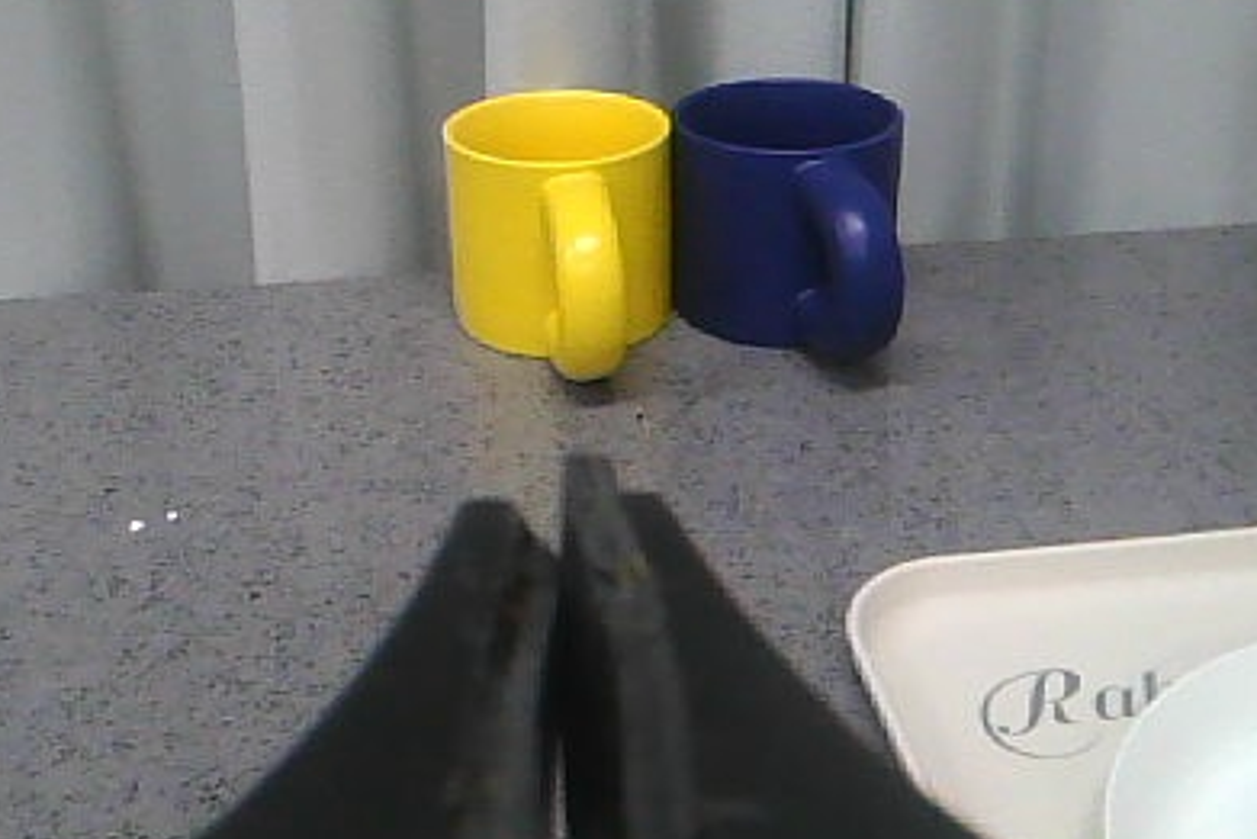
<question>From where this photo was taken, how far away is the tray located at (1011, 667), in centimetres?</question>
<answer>42.4</answer>
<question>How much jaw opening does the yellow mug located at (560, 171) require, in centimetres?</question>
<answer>8.3</answer>
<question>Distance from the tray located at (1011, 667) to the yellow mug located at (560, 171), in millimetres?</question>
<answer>234</answer>
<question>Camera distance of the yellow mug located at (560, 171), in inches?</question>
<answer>22.4</answer>
